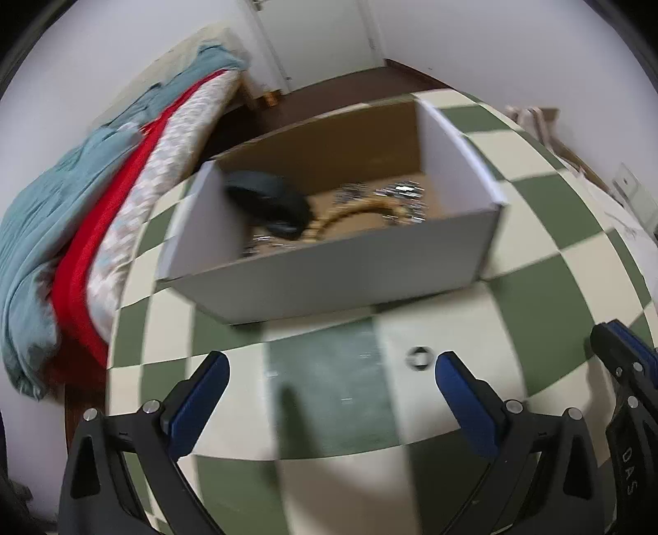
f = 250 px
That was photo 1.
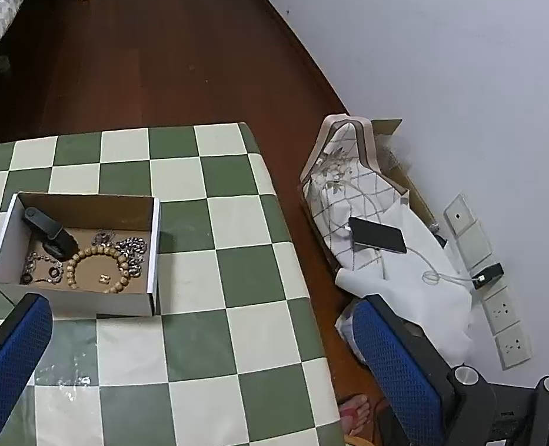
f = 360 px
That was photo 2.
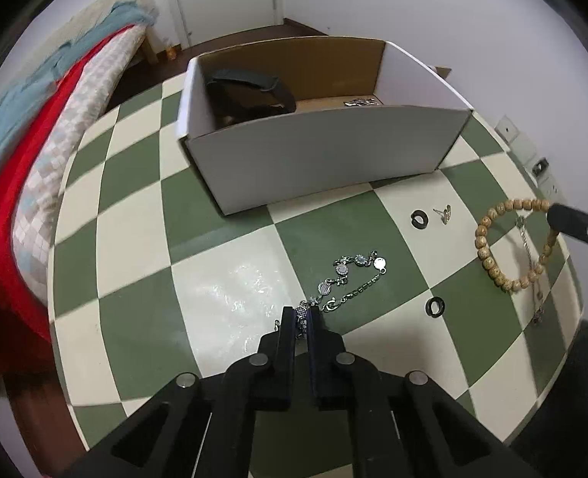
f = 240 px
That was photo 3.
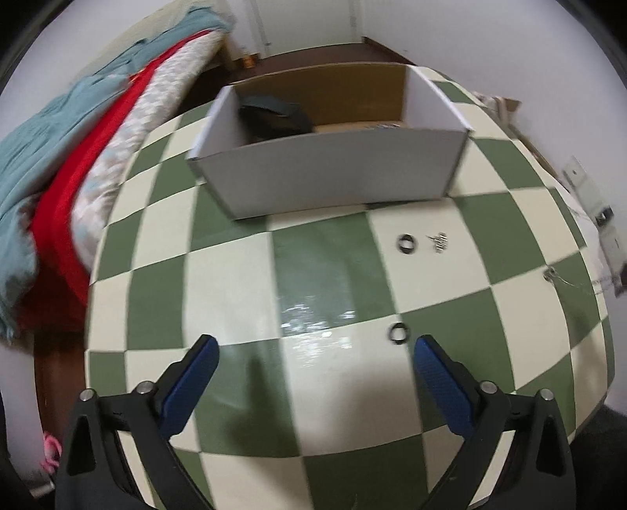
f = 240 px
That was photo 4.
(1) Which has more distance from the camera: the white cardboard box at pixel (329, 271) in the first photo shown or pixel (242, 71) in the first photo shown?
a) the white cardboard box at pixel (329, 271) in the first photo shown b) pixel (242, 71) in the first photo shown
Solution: b
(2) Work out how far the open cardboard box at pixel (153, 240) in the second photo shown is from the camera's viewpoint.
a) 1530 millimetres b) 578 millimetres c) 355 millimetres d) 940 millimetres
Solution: c
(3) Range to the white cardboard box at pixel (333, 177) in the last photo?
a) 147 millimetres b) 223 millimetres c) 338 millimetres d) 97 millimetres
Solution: a
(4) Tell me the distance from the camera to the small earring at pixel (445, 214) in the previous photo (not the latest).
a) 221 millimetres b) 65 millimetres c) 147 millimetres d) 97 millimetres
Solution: c
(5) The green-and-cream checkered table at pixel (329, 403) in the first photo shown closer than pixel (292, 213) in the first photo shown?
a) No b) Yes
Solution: b
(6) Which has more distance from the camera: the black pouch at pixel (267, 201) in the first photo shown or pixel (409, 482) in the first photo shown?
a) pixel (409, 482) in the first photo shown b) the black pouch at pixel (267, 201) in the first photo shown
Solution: b
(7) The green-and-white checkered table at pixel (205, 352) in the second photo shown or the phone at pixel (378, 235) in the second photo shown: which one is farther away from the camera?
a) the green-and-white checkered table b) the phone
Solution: b
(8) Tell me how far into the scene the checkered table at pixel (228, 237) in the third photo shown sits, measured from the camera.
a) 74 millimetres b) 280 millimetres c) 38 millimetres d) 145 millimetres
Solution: d
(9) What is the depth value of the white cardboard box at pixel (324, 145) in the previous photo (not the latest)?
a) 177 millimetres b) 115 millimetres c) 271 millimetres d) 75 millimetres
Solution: b
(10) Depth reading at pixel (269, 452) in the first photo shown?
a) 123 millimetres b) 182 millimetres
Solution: a
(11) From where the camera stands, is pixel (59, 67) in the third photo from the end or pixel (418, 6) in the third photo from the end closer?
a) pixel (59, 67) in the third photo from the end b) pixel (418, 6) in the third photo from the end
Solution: b
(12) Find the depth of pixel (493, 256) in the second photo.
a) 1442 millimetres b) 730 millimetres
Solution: b
